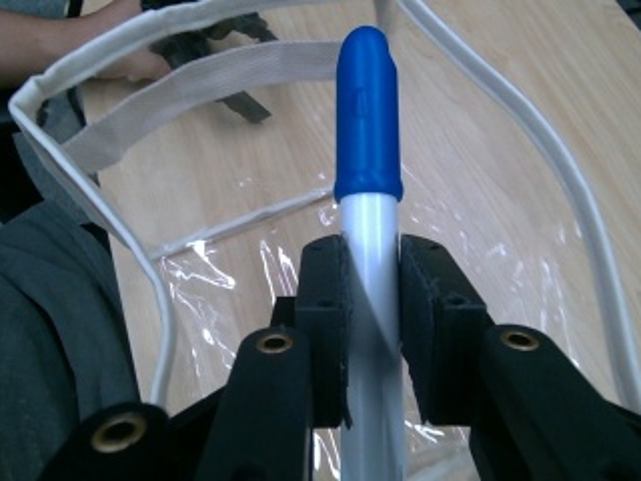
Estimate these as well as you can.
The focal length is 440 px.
[request] closest to cam between the spot at <73, 365> and the spot at <79, 263>?
A. the spot at <79, 263>
B. the spot at <73, 365>
[reply] B
[request] Need depth of the spot at <401, 291> from the camera.
A. 59 cm
B. 33 cm
C. 11 cm
D. 19 cm
[reply] C
[request] What's the distance from my viewpoint to the spot at <271, 365>?
A. 3 cm
B. 7 cm
[reply] B
[request] If I'm looking through this camera, how far away is the spot at <113, 181>?
A. 39 cm
B. 20 cm
[reply] A
[request] From the camera, how far is the spot at <167, 163>?
A. 40 cm
B. 63 cm
[reply] A
